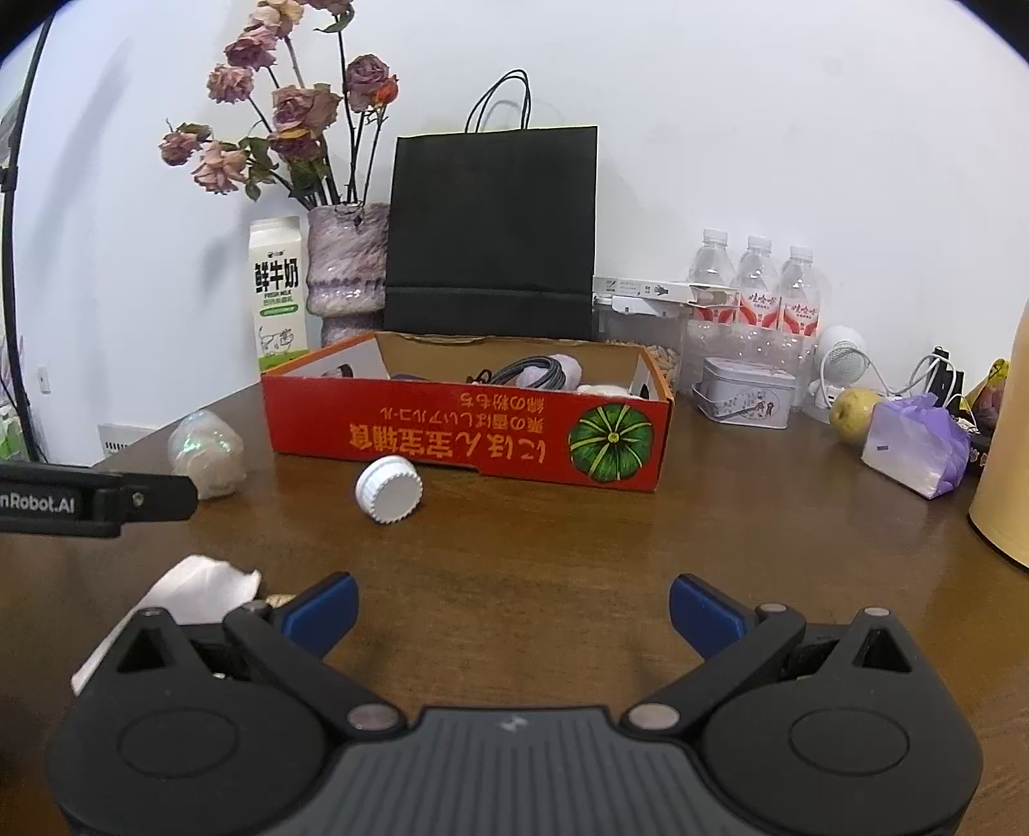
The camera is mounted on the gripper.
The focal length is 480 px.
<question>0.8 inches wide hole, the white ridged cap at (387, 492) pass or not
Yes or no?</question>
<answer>no</answer>
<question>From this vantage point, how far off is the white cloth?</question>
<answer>7.9 inches</answer>
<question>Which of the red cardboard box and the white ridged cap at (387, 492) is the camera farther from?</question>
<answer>the red cardboard box</answer>
